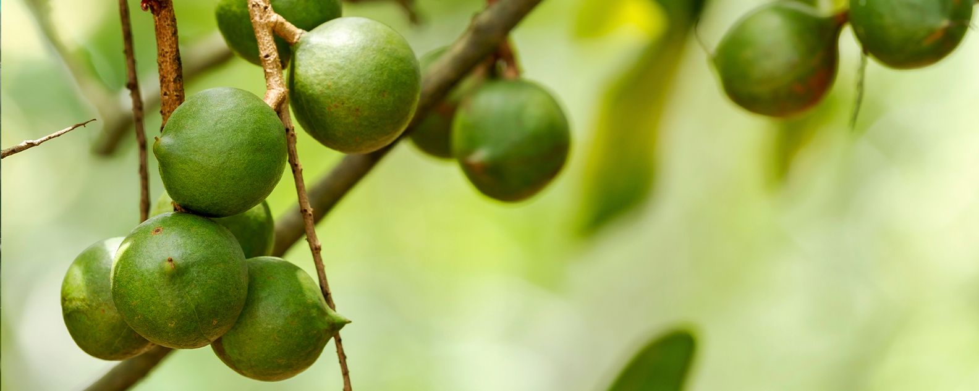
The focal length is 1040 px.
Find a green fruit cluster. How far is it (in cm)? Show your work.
Position in the image: (204, 254)
Edge pixels: (185, 348), (240, 90)
Apparent span = √((240 − 185)² + (348 − 90)²) = 264 px
Actual span ≈ 5.9 cm
Distance from the camera = focal length × actual span / apparent span = 1040 × 5.9 / 264 = 23.2 cm
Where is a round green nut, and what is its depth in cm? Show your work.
Position in the image: (179, 280)
Edge pixels: (125, 239), (234, 320)
Apparent span = √((234 − 125)² + (320 − 239)²) = 136 px
Actual span ≈ 3.0 cm
Distance from the camera = focal length × actual span / apparent span = 1040 × 3.0 / 136 = 22.9 cm
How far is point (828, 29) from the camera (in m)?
0.334
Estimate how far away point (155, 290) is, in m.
0.226
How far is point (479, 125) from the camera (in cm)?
33.5
